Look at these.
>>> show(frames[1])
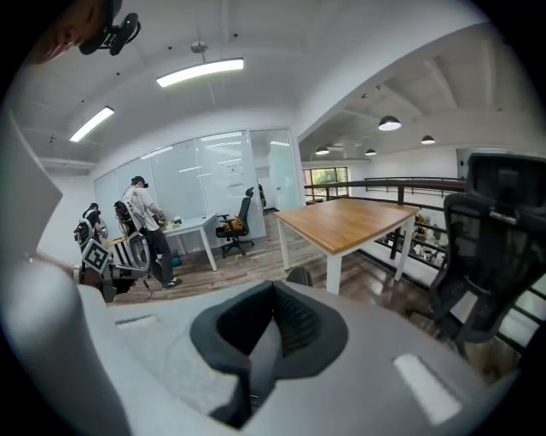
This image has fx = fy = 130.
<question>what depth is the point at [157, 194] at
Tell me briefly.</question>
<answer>Roughly 2.20 meters.</answer>
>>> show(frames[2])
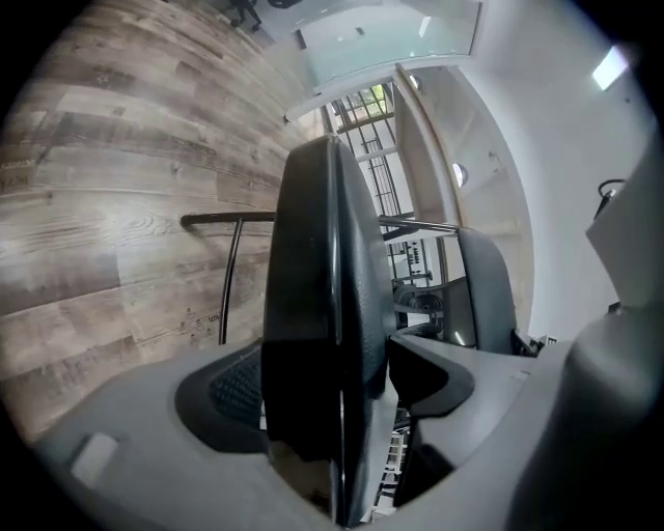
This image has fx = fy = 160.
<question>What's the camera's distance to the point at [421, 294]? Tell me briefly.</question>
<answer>About 1.08 meters.</answer>
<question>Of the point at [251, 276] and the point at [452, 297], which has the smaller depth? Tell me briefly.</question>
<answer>The point at [251, 276].</answer>
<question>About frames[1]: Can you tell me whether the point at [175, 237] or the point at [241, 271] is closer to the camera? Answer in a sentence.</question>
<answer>That would be the point at [241, 271].</answer>
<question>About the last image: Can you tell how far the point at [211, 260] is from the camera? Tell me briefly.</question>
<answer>0.36 meters.</answer>
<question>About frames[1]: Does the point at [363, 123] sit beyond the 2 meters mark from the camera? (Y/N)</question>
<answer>Y.</answer>
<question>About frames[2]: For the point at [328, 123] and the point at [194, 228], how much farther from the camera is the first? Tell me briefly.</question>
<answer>Looks like 1.39 meters.</answer>
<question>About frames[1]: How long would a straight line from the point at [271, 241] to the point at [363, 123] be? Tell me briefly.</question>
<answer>Approximately 6.00 meters.</answer>
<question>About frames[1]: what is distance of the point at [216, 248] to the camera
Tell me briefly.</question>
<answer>2.67 meters from the camera.</answer>
